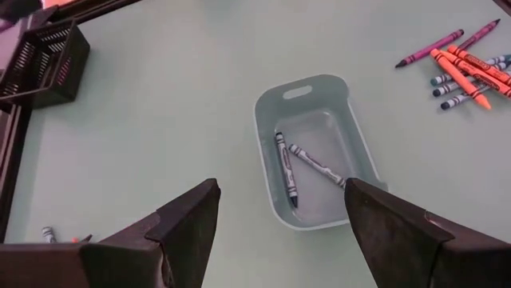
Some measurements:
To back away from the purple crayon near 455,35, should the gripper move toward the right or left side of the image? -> left
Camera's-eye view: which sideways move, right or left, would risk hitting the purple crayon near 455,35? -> right
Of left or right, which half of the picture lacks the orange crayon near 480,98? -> left
